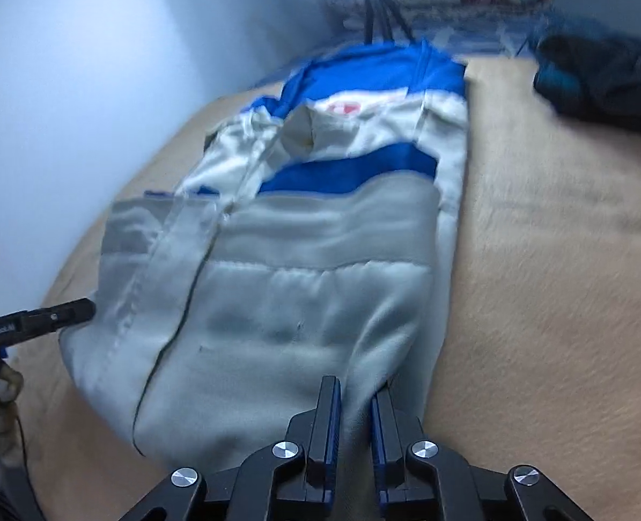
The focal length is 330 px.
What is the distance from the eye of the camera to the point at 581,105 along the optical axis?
206 millimetres

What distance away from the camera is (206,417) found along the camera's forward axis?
0.409 feet

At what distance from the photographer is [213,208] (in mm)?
189

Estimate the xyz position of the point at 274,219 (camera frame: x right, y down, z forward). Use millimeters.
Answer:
(-24, -21, 168)

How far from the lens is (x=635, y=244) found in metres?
0.13

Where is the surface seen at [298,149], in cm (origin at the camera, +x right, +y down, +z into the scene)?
(-2.0, -9.4, 27.2)

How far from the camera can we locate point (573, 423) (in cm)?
9.2

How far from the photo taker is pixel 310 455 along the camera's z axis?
0.236 feet

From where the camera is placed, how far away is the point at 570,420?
9.4cm

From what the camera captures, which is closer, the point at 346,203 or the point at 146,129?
the point at 346,203

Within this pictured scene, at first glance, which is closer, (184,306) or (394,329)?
(394,329)

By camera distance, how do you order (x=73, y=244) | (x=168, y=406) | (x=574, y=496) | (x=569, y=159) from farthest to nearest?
(x=73, y=244) > (x=569, y=159) > (x=168, y=406) > (x=574, y=496)

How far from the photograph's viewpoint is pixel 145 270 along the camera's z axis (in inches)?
7.24

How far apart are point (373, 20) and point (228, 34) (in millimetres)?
357

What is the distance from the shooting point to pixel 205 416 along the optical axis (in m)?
0.12

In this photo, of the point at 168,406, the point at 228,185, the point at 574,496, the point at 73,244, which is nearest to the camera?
the point at 574,496

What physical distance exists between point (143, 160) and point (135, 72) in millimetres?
179

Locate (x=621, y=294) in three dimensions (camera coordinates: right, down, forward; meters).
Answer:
(0.150, 0.011, 0.115)

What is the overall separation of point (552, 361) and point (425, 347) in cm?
6.0

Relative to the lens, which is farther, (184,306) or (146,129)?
(146,129)

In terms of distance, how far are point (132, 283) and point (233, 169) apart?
0.514 feet

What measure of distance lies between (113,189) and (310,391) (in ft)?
1.80
